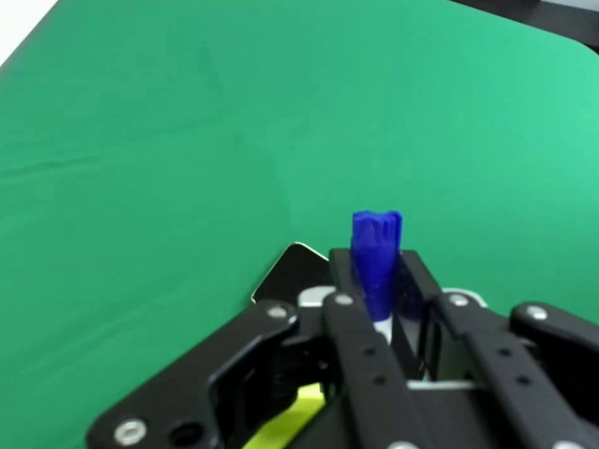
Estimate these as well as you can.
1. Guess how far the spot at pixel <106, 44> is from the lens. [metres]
Maybe 0.502 m.
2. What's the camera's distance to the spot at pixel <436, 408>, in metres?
Approximately 0.091 m.
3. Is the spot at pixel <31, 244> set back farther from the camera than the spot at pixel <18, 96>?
No.
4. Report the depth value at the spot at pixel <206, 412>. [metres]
About 0.089 m.
